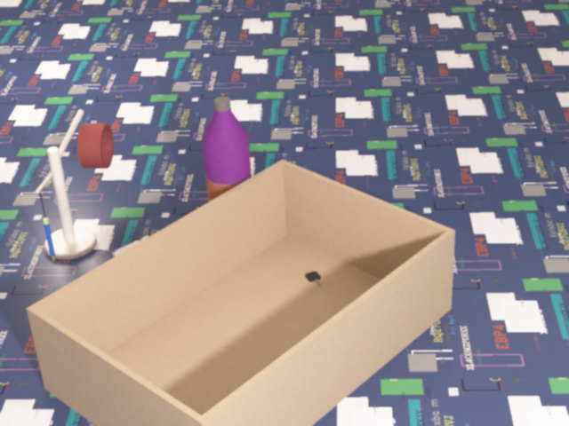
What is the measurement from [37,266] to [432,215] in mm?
800

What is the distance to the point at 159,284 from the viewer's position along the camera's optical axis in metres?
1.816

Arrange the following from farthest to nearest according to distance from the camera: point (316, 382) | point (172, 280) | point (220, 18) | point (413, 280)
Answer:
point (220, 18) > point (172, 280) > point (413, 280) > point (316, 382)

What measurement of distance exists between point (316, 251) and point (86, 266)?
452 millimetres

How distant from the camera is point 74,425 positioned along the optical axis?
162.8cm

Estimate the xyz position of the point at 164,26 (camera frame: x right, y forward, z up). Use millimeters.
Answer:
(-357, 3031, 555)

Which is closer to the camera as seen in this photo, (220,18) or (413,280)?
(413,280)

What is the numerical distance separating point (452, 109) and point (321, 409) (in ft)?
3.622

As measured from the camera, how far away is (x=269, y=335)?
1789mm

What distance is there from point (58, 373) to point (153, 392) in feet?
0.880

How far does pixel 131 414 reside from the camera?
1517 millimetres

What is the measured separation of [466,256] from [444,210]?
16.6 centimetres

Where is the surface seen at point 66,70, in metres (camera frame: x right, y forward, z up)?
(-0.597, 2.793, 0.390)

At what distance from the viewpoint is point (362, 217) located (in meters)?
1.876

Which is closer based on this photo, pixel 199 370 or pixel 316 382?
pixel 316 382

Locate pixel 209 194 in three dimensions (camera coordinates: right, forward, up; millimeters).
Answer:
(-145, 1976, 35)

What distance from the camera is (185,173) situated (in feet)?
7.507

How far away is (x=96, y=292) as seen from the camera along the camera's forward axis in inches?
67.07

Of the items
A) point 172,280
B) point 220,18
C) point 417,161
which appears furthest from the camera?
point 220,18

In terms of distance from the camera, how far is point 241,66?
9.067 ft

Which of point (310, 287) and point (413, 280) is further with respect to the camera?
point (310, 287)

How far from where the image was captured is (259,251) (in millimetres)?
2004

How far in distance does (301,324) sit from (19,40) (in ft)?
5.225
